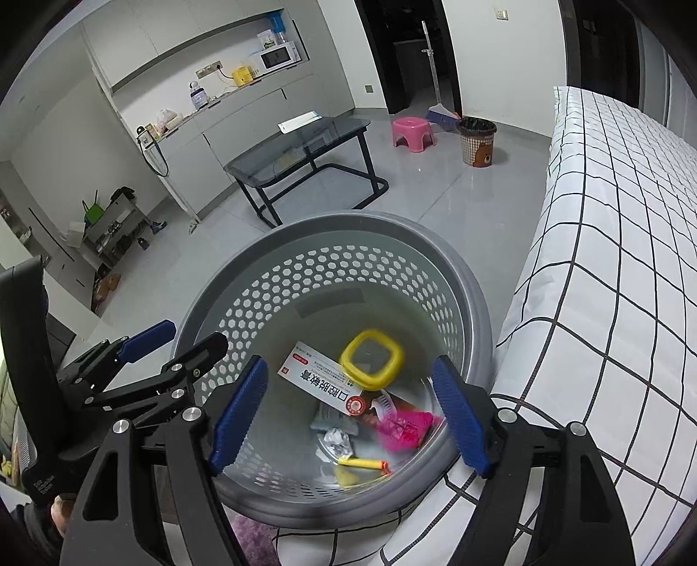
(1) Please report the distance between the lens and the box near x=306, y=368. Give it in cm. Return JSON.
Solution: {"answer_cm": 32.2}
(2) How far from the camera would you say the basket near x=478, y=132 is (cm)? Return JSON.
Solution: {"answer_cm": 120.5}
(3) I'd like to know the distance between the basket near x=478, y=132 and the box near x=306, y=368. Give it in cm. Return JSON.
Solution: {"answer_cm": 157.7}
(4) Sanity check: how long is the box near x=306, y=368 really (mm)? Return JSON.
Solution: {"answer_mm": 113}
